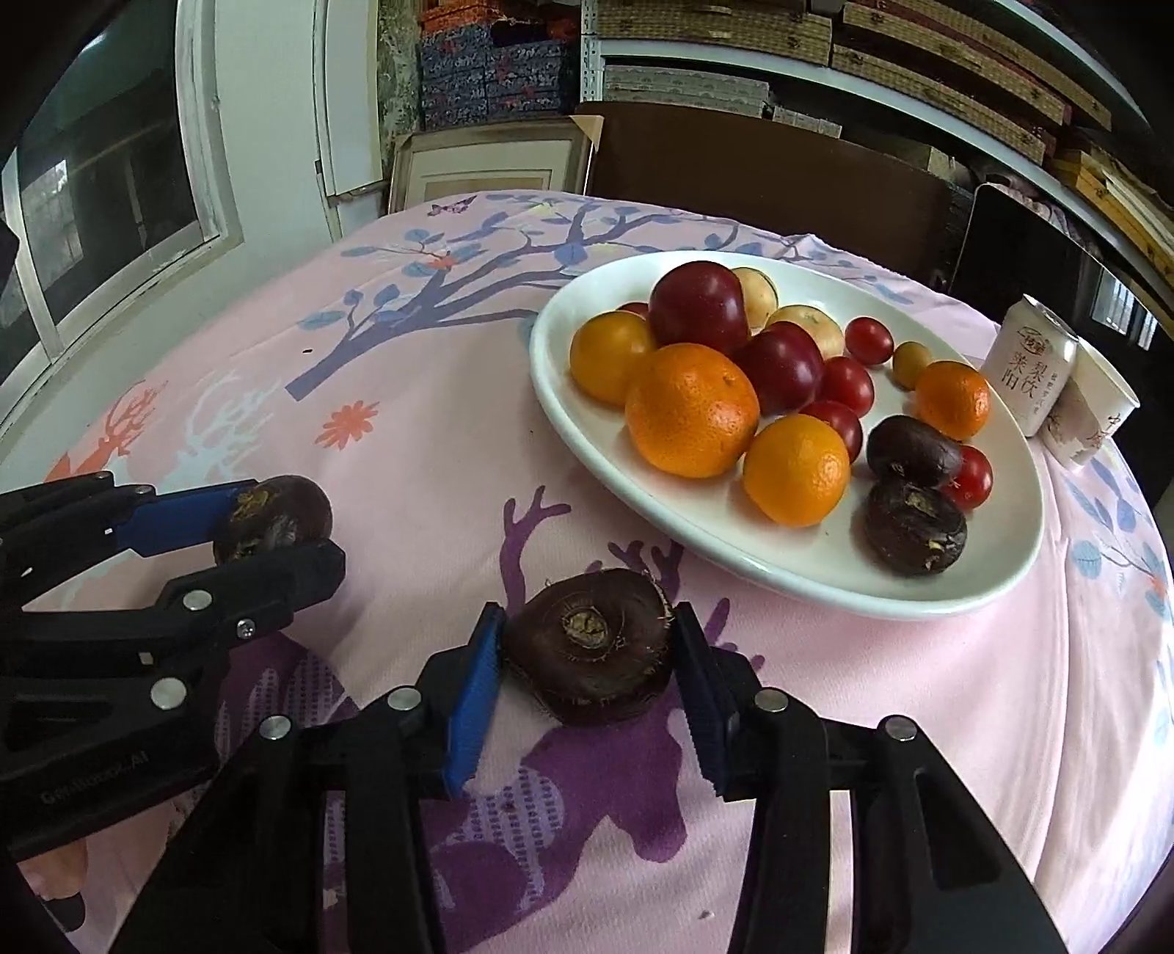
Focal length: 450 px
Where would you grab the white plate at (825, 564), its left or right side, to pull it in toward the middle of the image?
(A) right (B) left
B
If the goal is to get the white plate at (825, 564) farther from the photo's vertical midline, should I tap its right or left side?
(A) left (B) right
A
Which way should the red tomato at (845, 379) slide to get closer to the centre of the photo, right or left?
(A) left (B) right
A
